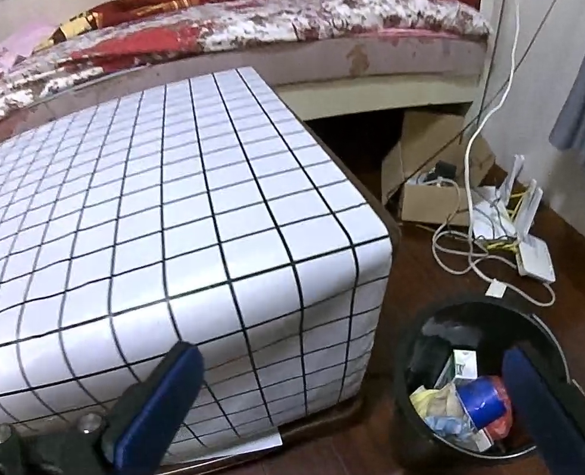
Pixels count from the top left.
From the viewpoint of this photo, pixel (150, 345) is 236 millimetres away.
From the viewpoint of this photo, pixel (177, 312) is 238 millimetres away.
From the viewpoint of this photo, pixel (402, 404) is 358 millimetres away.
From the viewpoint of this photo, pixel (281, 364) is 323 millimetres away.
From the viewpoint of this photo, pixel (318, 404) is 423 millimetres away.
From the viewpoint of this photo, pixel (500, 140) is 990 millimetres away.
